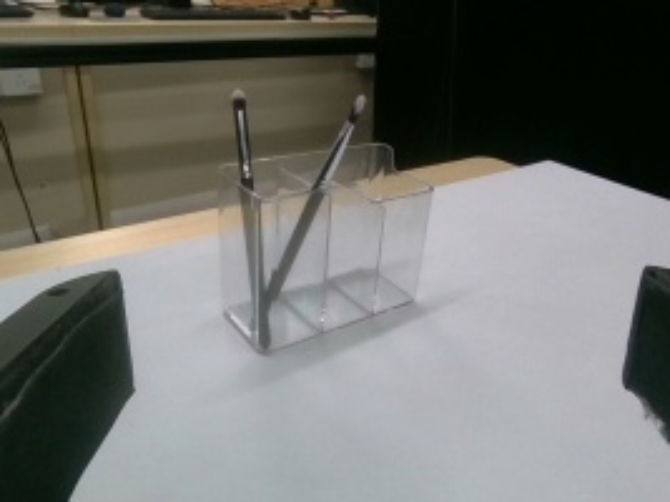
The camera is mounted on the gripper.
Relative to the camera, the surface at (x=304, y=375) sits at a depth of 311 millimetres.
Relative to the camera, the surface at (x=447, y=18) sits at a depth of 1470 millimetres.
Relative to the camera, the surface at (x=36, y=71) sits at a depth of 1234 millimetres.
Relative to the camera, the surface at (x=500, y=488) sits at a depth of 250 millimetres.
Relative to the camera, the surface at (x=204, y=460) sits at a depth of 252 millimetres.
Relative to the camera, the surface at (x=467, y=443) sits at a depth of 273 millimetres.
